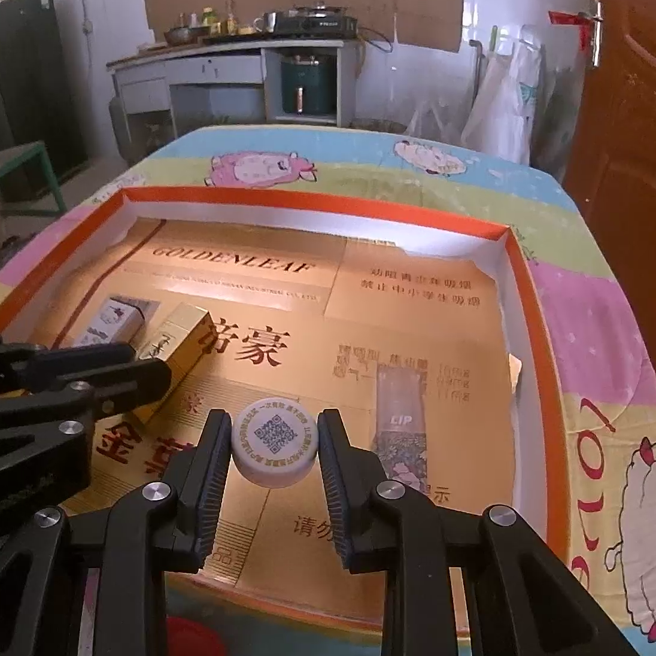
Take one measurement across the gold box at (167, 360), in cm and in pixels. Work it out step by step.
Actual size ≈ 2.5 cm
Opposite edges: (144, 341), (185, 375)
Apparent size = sqrt((185 - 144)^2 + (375 - 341)^2) = 53 px
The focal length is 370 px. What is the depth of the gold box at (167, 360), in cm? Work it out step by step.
Distance = focal length * actual size / apparent size = 370 * 2.5 / 53 = 17.5 cm
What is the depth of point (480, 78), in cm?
131.0
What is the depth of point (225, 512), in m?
0.131
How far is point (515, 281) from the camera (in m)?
0.183
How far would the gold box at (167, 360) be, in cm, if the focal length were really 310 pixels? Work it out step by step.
Distance = focal length * actual size / apparent size = 310 * 2.5 / 53 = 14.6 cm
